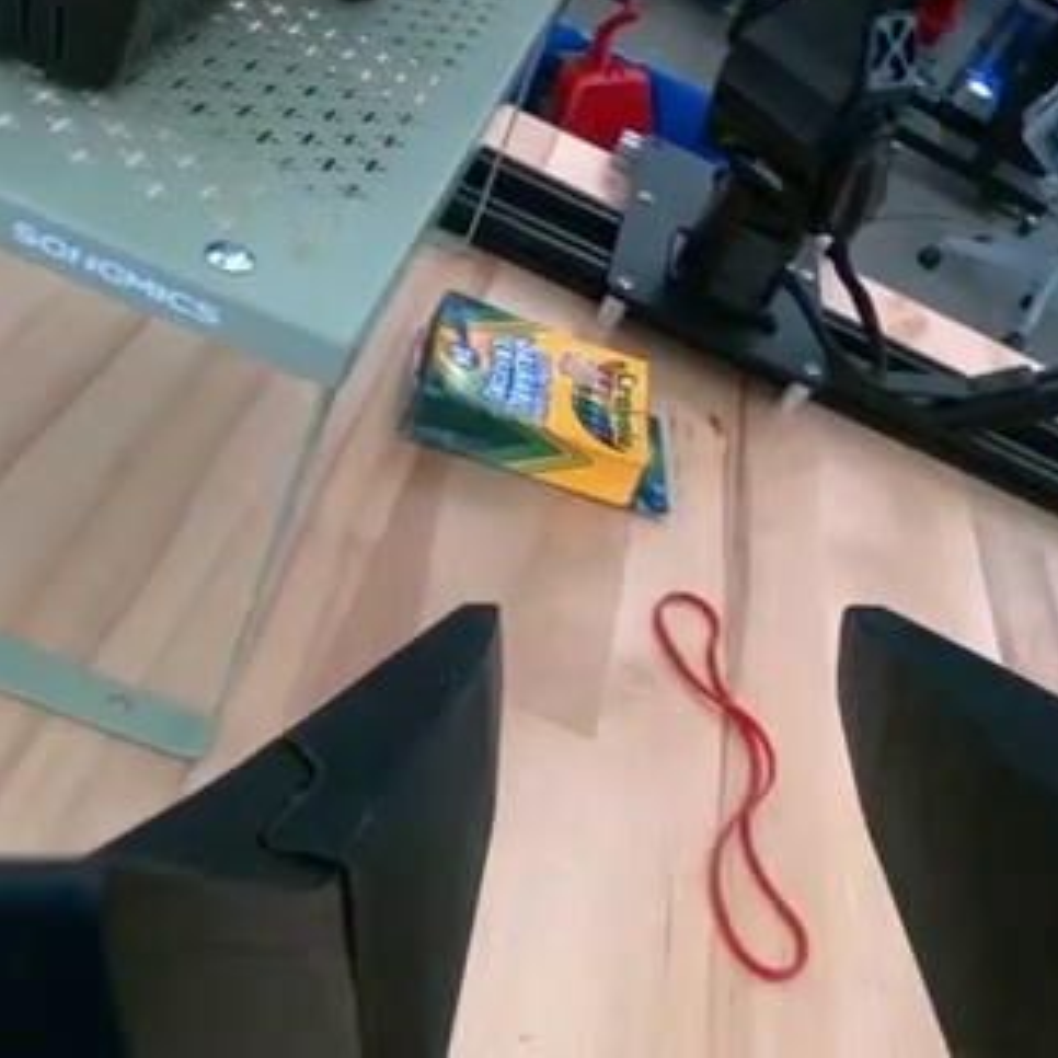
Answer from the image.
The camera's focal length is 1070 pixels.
Judging by eye, the loose crayon box is 43.6 cm from the camera.
The loose crayon box is approximately 10.1 cm in width.
